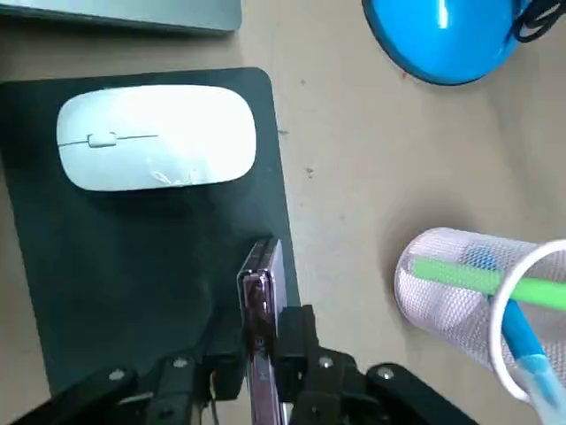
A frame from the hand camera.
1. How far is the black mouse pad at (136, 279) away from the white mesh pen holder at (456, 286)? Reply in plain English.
In the real scene, the black mouse pad at (136, 279) and the white mesh pen holder at (456, 286) are separated by 196 millimetres, point to point.
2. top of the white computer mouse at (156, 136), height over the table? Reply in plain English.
The top of the white computer mouse at (156, 136) is 27 millimetres above the table.
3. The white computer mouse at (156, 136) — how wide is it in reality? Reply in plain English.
A grasp on the white computer mouse at (156, 136) requires a jaw opening of about 56 millimetres.
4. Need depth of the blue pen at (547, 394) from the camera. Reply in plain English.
Along the camera's viewing axis, the blue pen at (547, 394) is 167 millimetres out.
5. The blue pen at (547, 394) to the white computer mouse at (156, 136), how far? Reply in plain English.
The white computer mouse at (156, 136) lies at a distance from the blue pen at (547, 394) of about 241 millimetres.
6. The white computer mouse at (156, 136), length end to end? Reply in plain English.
The estimated length of the white computer mouse at (156, 136) is 110 millimetres.
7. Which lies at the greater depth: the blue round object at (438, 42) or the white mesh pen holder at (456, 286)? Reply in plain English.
Of the blue round object at (438, 42) and the white mesh pen holder at (456, 286), the one sitting further away is the blue round object.
